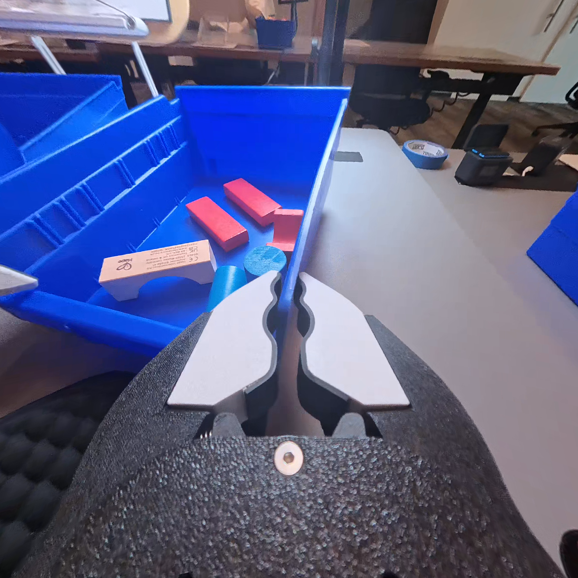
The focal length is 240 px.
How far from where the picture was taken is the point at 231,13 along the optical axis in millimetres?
1306

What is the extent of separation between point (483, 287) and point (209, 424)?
12.10 inches

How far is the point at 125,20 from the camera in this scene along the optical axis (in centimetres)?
33.5

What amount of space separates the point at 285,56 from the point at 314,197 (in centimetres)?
158.6

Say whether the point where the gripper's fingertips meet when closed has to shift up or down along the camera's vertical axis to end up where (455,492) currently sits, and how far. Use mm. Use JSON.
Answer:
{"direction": "down", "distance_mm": 46}

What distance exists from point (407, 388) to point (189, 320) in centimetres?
18.5

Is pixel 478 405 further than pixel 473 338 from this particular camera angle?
No

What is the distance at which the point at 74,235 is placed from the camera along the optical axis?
0.202m

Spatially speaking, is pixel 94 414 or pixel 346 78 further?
pixel 346 78

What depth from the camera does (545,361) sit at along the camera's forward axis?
0.209m

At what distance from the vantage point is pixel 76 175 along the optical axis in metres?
0.203

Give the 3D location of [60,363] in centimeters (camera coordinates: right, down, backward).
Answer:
(-17.8, 5.8, -18.9)

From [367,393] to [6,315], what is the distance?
0.310 m

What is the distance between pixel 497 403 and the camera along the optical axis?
184 millimetres

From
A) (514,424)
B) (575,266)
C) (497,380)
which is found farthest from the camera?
(575,266)

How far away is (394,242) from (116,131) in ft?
1.047

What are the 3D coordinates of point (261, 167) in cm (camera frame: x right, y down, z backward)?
(-3.8, -16.8, -33.5)

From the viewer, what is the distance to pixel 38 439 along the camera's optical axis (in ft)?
0.466

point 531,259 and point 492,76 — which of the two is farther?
point 492,76

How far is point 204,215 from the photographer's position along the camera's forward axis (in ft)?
0.901

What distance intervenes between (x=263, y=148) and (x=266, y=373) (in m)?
0.324

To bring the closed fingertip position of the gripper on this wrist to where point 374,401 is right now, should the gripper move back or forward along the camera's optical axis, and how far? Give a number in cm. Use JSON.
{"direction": "back", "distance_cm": 8.0}

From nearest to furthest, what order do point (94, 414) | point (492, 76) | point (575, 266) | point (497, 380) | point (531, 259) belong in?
point (94, 414)
point (497, 380)
point (575, 266)
point (531, 259)
point (492, 76)

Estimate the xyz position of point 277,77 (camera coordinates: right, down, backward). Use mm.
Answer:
(-66, -1181, -1353)

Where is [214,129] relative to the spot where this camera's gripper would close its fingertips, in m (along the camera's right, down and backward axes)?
(-0.097, -0.199, -0.171)

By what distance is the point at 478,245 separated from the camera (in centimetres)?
35.8

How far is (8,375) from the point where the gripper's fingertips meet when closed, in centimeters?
22.6
